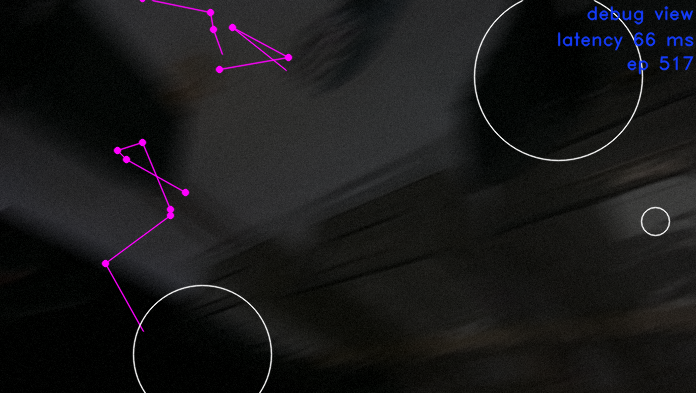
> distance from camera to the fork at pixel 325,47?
221 mm or so.
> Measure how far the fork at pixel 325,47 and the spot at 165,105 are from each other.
Estimated: 150 mm.
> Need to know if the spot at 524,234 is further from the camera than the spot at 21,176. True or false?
false
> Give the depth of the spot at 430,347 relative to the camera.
Maybe 440 mm.
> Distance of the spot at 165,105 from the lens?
The depth is 90 mm.
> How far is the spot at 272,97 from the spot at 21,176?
Straight line: 328 mm.
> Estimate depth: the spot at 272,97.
The camera is 256 mm from the spot at 272,97.
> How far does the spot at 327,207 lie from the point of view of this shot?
Looks like 332 mm.
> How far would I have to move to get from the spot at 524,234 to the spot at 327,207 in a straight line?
Estimated: 163 mm.
